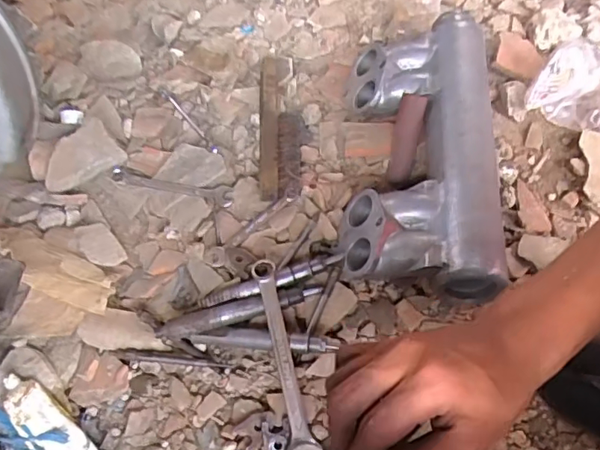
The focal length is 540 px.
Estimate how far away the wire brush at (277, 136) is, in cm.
67.0
